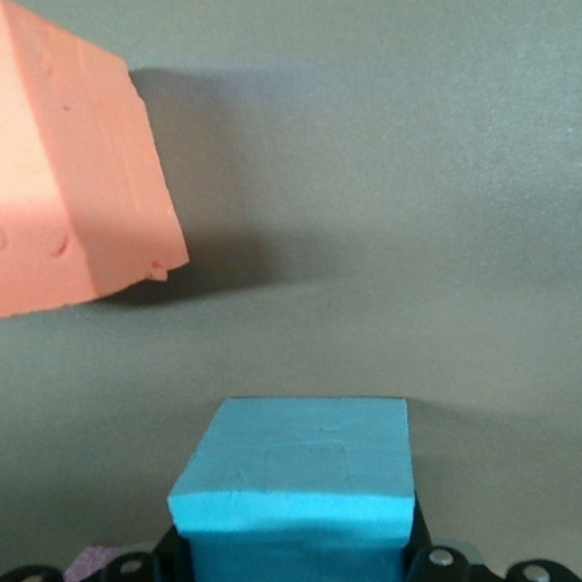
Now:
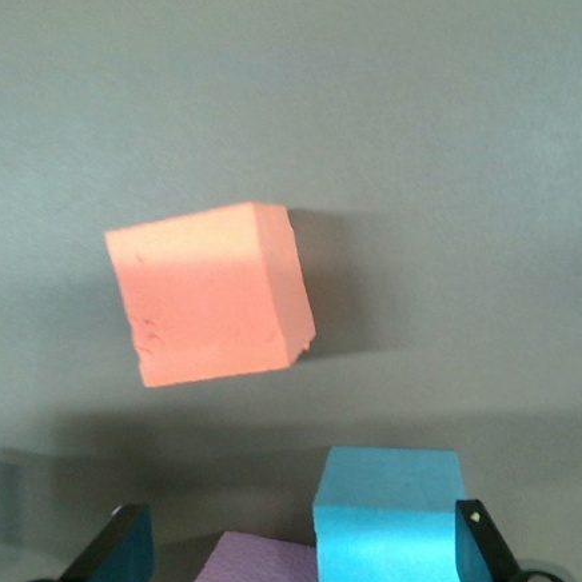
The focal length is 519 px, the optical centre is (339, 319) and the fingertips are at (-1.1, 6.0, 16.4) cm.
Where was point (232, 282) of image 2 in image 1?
out of view
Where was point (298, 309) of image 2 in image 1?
[146, 218]
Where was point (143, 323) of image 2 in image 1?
out of view
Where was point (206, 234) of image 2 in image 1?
out of view
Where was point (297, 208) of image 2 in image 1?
[147, 67]
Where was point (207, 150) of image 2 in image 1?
out of view
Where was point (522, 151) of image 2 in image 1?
out of view
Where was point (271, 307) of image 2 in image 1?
[56, 195]
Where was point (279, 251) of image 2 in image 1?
[98, 117]
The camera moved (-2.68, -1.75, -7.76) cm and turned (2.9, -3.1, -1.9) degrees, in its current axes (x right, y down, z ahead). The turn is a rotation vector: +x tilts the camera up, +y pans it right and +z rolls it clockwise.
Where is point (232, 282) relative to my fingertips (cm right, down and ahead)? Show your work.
In image 1: out of view, so can't triangulate
Estimated depth ~ 18.6 cm
Right of the camera = (x - centre x) * depth / focal length = (232 - 339) * 18.6 / 519 = -3.8 cm
Down from the camera = (y - centre y) * depth / focal length = (282 - 319) * 18.6 / 519 = -1.3 cm
Offset = (right, down, depth) - fingertips = (-3.8, -1.3, 18.6) - (-1.1, 6.0, 16.4) = (-2.7, -7.3, 2.2) cm
Would the fingertips close on that exact spot? no
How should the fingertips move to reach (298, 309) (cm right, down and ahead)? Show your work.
In image 1: (146, 218)
Lens distortion: small
Without the rotation = (146, 218) rotated by (-2.9, 3.1, 1.9) degrees = (182, 241)
Shift in x = 182 - 298 = -116 px
Pixels from centre = 182 - 339 = -157 px
Depth = (focal length * move right - pixels from centre * move ahead) / shift = (519 * (-2.68) - (-157) * (-7.76)) / (-116) = (-1390.92 - 1218.32) / (-116) = -2609.24 / (-116) = 22.5 cm
Right of the camera = (x - centre x) * depth / focal length = (298 - 339) * 22.5 / 519 = -1.8 cm
Down from the camera = (y - centre y) * depth / focal length = (309 - 319) * 22.5 / 519 = -0.4 cm
Offset = (right, down, depth) - fingertips = (-1.8, -0.4, 22.5) - (-1.1, 6.0, 16.4) = (-0.7, -6.4, 6.1) cm
Would the fingertips close on that exact spot? no
